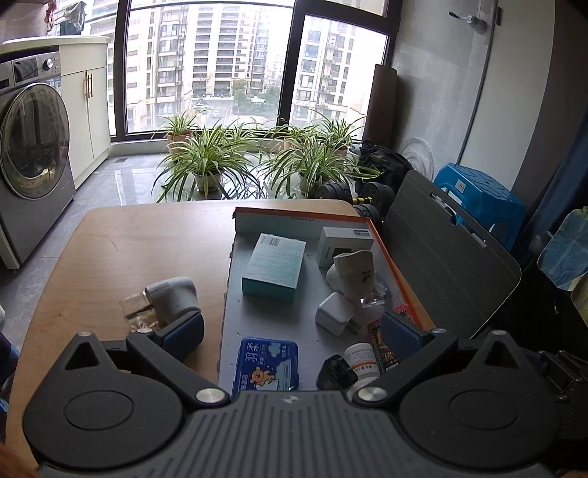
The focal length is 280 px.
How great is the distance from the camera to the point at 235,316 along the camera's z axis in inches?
12.90

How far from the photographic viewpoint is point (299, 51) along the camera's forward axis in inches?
58.95

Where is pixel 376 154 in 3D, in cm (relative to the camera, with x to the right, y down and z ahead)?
(46.2, -54.0, 140.4)

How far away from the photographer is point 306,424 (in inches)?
1.96

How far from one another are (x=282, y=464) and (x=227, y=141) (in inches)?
58.01

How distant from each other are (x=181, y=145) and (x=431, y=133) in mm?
1475

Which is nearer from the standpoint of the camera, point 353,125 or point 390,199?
point 390,199

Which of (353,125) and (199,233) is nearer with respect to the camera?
(199,233)

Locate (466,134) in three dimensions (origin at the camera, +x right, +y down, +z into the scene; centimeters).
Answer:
(86.3, -58.4, 108.0)

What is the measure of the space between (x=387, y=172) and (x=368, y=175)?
11.1 cm

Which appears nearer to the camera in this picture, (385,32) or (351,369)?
(351,369)

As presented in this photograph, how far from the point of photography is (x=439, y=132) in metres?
1.27

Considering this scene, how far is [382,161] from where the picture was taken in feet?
4.46

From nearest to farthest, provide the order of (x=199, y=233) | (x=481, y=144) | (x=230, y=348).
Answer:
(x=230, y=348) < (x=199, y=233) < (x=481, y=144)

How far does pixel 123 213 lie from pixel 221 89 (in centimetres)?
155.2

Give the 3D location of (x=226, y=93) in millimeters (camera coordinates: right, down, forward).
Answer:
(-462, -1094, 1639)

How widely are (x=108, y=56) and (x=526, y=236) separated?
247.1 centimetres

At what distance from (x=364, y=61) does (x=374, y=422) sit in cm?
217.7

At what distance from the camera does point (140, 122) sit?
160.6 cm

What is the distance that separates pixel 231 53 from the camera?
1.45 metres

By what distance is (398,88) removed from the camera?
1559 millimetres

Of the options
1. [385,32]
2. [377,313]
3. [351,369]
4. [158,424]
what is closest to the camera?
[158,424]

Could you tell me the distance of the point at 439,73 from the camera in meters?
1.17
